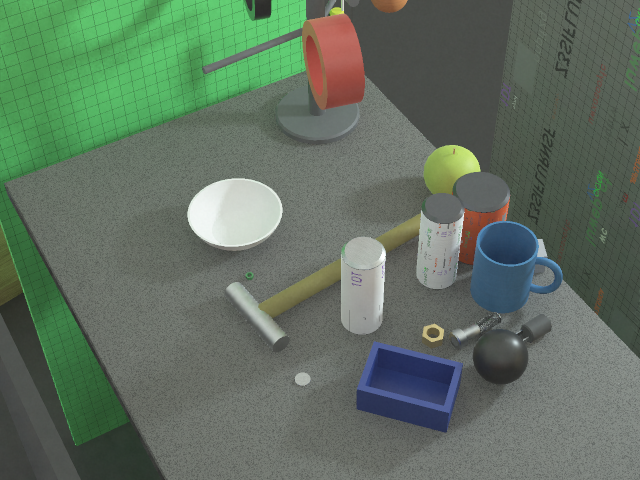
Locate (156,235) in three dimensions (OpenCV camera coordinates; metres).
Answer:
(-0.226, -0.006, 1.486)

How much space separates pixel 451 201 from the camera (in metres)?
1.336

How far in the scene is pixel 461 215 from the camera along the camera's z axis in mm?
1324

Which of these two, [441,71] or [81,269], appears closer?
[81,269]

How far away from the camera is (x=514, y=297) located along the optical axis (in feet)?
4.479

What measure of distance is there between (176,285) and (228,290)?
8.1cm

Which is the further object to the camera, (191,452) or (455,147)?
(455,147)

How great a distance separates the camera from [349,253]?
1.280m

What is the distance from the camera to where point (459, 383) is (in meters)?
1.297

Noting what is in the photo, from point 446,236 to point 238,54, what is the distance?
392 millimetres

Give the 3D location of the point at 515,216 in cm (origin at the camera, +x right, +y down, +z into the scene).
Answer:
(39.5, -4.8, 217.7)

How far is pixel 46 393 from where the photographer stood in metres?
2.333

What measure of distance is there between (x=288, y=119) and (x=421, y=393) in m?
0.519

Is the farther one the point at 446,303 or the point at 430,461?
the point at 446,303

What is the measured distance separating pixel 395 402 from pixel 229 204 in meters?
0.411

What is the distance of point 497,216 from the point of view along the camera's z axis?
1374mm

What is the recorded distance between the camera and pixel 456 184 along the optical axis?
1390mm
